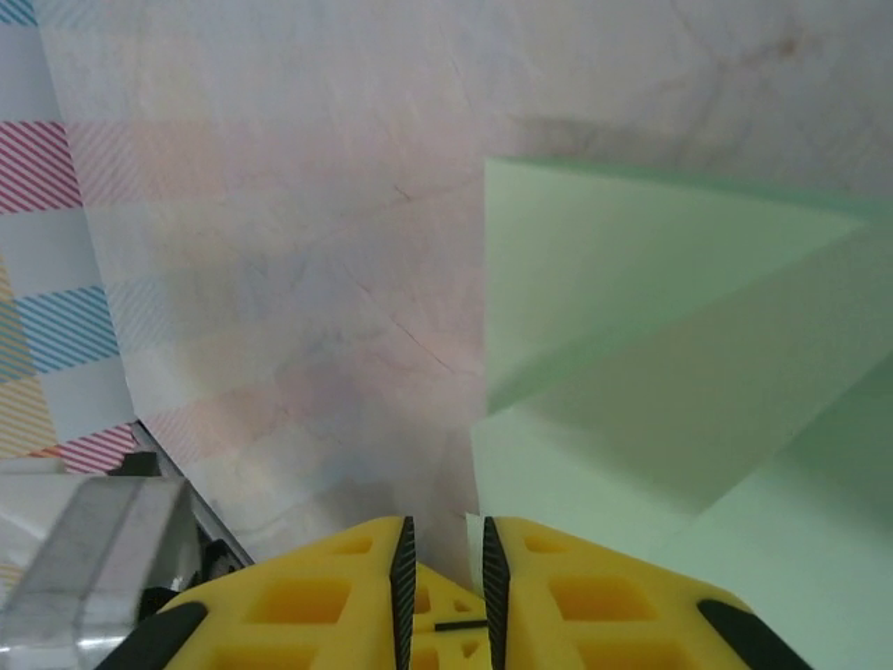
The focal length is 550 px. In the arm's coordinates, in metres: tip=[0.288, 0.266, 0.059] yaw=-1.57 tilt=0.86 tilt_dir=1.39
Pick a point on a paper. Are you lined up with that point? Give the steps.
Paper: at (670, 363)
Spot straight below the gripper: (602, 451)
Gap right in the image ≈ 0.013 m
Gap up in the image ≈ 0.025 m
Image right, in the arm's axes = (cos(yaw), sin(yaw)) = (cos(-1.57), sin(-1.57)) = (0.001, -1.000)
Image up, in the arm's axes = (-sin(yaw), cos(yaw)) = (1.000, 0.001)
Move = gap right × image right + gap up × image up = 0.013 × (0.001, -1.000) + 0.025 × (1.000, 0.001) = (0.025, -0.013) m
Goal = tip + move = (0.288, 0.266) + (0.025, -0.013) = (0.313, 0.253) m
Length of the move = √(0.025² + (-0.013)²) = 0.028 m
Lined up (within 0.02 m)? 0.028 ≥ 0.02, so no
